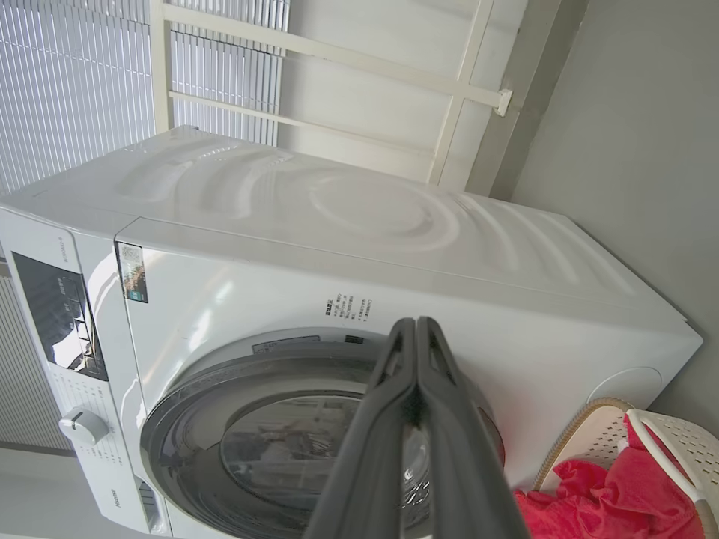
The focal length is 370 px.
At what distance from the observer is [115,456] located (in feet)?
1.795

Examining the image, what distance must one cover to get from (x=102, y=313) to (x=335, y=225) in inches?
10.58

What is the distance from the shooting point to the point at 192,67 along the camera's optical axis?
1.089m

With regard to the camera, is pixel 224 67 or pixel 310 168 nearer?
pixel 310 168

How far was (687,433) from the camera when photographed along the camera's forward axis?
332 millimetres

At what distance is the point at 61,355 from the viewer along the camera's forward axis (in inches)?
17.99

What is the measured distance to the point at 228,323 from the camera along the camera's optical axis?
1.403 feet

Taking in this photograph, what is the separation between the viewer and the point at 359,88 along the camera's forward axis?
1.132 metres

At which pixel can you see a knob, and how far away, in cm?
[84, 427], 50.3 cm

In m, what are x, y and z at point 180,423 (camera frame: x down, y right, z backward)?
(0.178, -0.205, -0.444)

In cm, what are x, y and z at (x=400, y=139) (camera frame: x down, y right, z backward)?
(-43.0, 13.6, -120.3)

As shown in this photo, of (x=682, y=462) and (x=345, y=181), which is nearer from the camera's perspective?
(x=682, y=462)

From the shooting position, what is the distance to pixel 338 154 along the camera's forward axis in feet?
4.008

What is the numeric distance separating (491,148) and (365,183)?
2.353 ft

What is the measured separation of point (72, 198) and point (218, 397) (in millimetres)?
261

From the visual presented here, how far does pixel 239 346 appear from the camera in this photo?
0.422 metres

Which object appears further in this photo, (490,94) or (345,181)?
(490,94)

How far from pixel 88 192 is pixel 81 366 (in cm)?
20.7
